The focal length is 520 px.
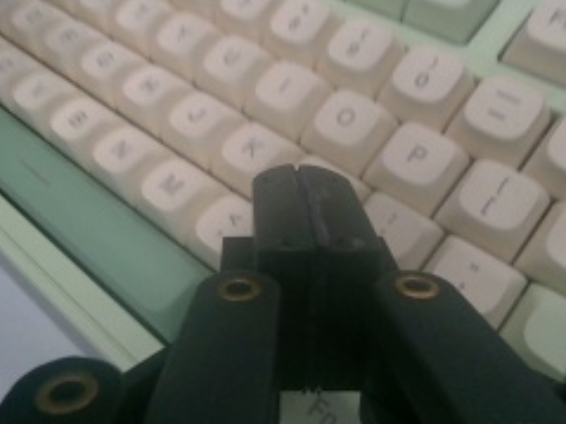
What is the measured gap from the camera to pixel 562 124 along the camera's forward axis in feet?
0.361

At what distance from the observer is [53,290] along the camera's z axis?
12.1 centimetres

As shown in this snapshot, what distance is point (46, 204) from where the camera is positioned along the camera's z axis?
12.6cm

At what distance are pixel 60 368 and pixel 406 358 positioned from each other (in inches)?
1.63

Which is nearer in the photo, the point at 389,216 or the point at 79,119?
the point at 389,216

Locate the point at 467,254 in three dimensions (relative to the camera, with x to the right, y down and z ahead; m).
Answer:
(0.036, 0.008, 0.104)

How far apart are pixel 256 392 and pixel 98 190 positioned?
0.088 meters

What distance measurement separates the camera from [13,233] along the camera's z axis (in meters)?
0.130

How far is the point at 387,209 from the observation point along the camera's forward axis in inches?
4.37

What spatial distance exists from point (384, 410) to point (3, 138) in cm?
12.3

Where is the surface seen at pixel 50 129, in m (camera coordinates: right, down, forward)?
(-0.063, -0.022, 0.136)

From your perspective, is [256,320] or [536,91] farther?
[536,91]

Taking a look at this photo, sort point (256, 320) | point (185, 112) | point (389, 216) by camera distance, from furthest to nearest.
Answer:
point (185, 112) → point (389, 216) → point (256, 320)

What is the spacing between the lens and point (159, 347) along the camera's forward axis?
0.346ft

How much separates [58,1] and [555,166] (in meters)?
0.155

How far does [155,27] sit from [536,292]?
12.1 cm

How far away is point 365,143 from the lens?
0.391ft

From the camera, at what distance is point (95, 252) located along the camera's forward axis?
119 mm

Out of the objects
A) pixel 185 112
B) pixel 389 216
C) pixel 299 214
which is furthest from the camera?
pixel 185 112

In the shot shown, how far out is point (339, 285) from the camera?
0.079 meters

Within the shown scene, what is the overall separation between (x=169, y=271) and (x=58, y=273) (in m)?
0.030

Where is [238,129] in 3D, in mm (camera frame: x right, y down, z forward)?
(-11, -21, 128)
